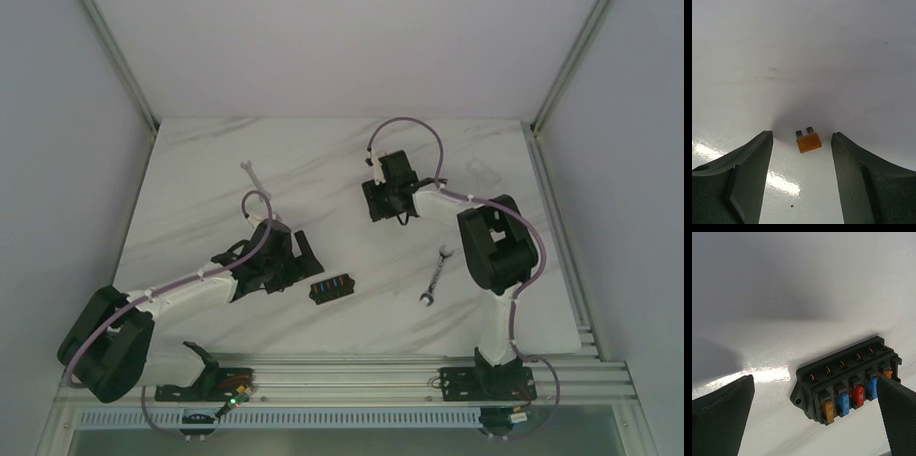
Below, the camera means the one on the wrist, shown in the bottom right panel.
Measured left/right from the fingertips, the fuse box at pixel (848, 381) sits 1.3 inches right.
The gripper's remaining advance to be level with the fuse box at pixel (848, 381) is 0.6 inches.
